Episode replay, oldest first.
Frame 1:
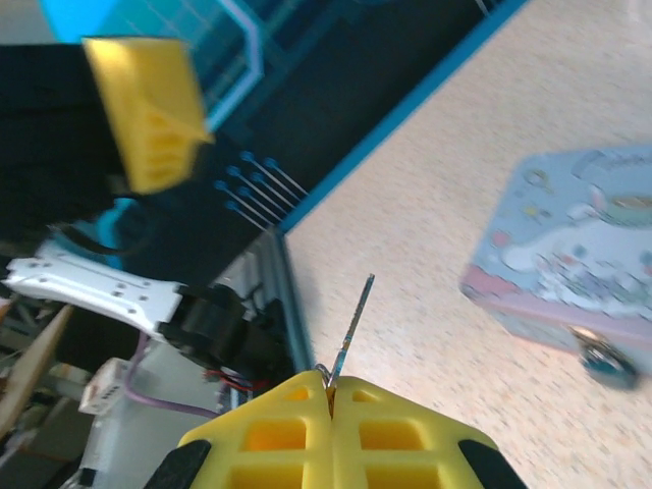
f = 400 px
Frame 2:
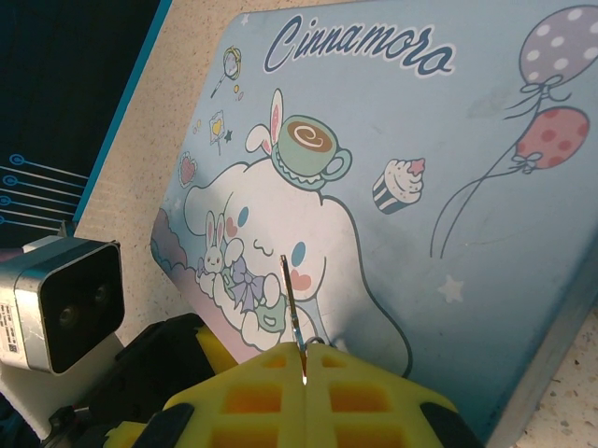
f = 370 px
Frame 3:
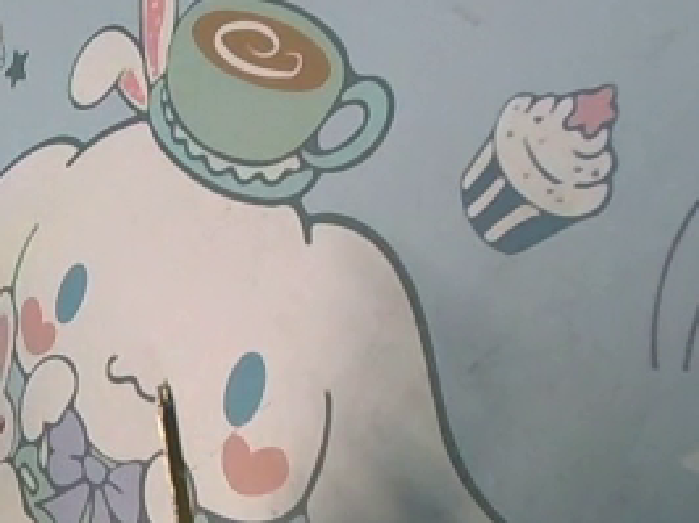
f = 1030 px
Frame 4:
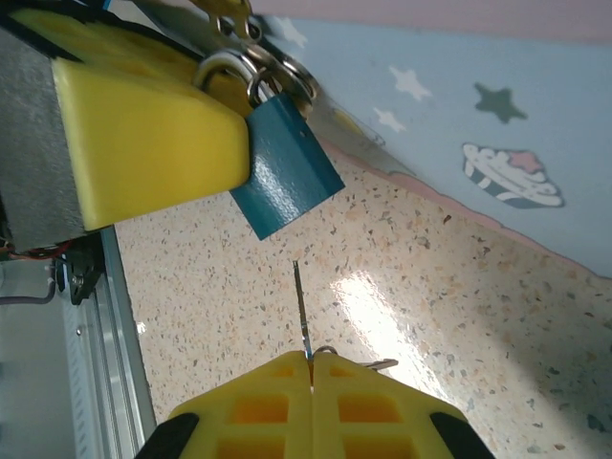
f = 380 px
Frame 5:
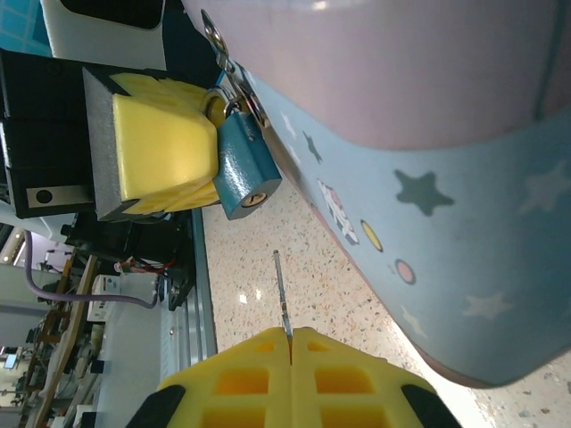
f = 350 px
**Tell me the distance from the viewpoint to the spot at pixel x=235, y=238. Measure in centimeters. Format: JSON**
{"value_cm": 36.6}

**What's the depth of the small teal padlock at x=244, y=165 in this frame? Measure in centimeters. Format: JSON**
{"value_cm": 10.3}

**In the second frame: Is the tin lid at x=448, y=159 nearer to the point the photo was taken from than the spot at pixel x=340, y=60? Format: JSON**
{"value": true}

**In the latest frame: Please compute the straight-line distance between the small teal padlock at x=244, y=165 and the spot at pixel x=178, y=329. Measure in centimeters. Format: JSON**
{"value_cm": 37.9}

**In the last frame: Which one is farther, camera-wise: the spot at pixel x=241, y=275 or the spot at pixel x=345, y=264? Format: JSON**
{"value": "spot at pixel x=241, y=275"}

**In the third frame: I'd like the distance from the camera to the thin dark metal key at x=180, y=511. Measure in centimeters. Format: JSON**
{"value_cm": 10.5}

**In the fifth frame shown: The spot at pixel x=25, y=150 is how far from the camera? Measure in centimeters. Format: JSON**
{"value_cm": 14.1}

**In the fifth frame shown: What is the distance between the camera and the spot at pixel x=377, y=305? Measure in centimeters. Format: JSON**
{"value_cm": 18.5}

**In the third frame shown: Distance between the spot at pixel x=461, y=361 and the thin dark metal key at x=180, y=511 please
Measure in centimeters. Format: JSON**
{"value_cm": 3.4}

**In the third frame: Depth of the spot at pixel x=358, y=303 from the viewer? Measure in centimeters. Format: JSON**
{"value_cm": 10.3}

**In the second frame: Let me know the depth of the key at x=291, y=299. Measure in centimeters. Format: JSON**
{"value_cm": 10.6}

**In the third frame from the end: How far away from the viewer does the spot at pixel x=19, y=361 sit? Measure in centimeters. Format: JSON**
{"value_cm": 13.7}

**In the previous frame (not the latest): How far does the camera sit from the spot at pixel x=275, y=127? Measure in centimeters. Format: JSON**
{"value_cm": 7.9}

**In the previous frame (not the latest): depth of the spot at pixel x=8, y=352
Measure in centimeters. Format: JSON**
{"value_cm": 61.5}

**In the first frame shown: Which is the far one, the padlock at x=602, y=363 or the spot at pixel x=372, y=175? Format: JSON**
{"value": "spot at pixel x=372, y=175"}

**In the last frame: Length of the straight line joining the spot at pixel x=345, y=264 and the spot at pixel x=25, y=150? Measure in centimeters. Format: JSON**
{"value_cm": 17.1}

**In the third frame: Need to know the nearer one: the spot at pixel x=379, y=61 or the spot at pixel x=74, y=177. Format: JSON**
{"value": "spot at pixel x=379, y=61"}

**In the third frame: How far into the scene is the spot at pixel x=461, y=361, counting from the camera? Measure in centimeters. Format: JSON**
{"value_cm": 9.5}

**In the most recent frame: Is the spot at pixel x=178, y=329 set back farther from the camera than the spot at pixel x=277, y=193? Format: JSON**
{"value": true}

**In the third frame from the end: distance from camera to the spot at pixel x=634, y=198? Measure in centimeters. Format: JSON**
{"value_cm": 9.0}

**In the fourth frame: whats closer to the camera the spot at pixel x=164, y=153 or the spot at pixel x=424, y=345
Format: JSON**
{"value": "spot at pixel x=164, y=153"}

